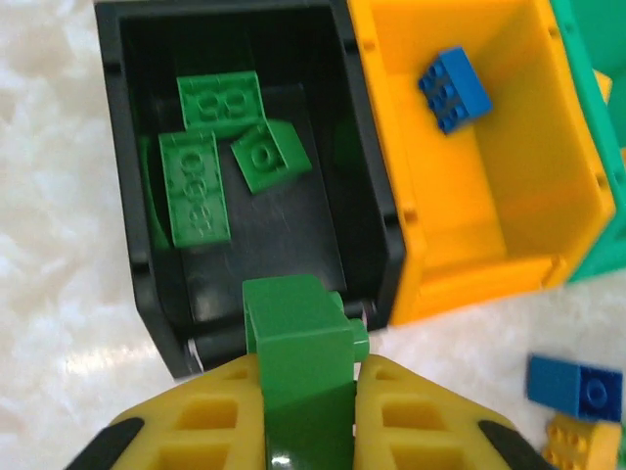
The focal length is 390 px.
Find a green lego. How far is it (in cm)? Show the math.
Position in the image: (197, 203)
Edge pixels: (187, 133), (202, 243)
Span in the image = sqrt((202 - 187)^2 + (243 - 133)^2) = 111 px
Real span: about 6.5 cm
Depth = focal length * real span / span in the image = 390 * 6.5 / 111 = 22.8 cm
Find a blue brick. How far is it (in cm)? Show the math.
Position in the image: (457, 97)
Edge pixels: (436, 60), (469, 122)
Span in the image = sqrt((469 - 436)^2 + (122 - 60)^2) = 70 px
Real span: about 4.8 cm
Depth = focal length * real span / span in the image = 390 * 4.8 / 70 = 26.7 cm
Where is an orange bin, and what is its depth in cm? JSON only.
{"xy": [505, 200], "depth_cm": 26.5}
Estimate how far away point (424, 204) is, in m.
0.267
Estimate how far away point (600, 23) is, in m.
0.257
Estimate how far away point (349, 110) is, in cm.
19.1
